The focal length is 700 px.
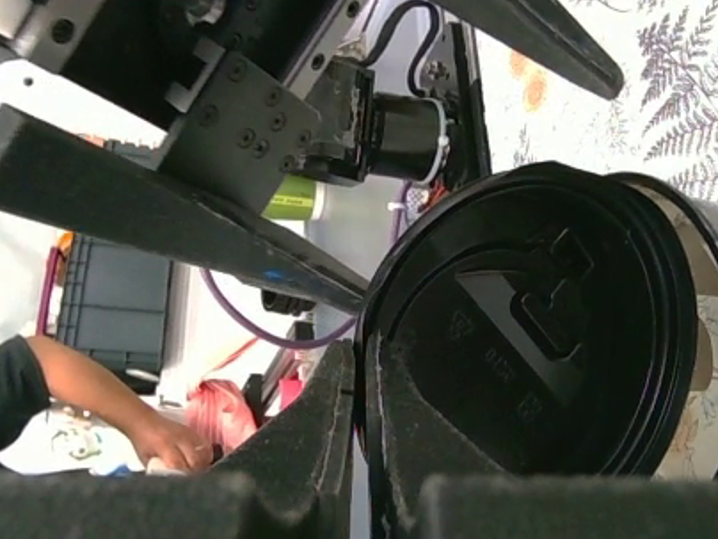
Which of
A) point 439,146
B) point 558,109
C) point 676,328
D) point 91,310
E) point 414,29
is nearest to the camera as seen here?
point 676,328

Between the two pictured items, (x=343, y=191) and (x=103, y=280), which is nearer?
(x=343, y=191)

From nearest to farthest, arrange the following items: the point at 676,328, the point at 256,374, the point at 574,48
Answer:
the point at 676,328 → the point at 574,48 → the point at 256,374

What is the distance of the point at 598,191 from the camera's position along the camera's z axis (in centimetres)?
15.2

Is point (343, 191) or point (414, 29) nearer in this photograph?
point (414, 29)

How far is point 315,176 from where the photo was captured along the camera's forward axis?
0.49m

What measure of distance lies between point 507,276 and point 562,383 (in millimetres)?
26

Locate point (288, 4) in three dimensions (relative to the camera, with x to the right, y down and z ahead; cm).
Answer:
(-2.1, -7.8, 20.6)

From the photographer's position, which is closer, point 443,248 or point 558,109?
point 443,248

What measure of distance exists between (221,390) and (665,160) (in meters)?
0.95

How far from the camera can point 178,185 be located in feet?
0.58

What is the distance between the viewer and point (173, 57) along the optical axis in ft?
0.62

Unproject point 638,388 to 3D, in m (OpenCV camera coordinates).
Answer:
(0.057, 0.024, 0.142)

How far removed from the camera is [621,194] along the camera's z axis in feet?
0.49

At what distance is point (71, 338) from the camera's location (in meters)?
2.30

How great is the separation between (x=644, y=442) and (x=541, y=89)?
307 mm

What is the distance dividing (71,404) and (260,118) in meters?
0.93

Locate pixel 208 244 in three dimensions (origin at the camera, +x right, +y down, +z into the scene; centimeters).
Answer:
(-3.8, -0.6, 17.6)

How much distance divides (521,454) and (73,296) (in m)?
2.42

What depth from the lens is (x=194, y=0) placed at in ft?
0.61

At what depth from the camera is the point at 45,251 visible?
8.341 feet

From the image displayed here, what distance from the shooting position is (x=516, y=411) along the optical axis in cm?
15.2

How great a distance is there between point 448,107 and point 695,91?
0.25 meters
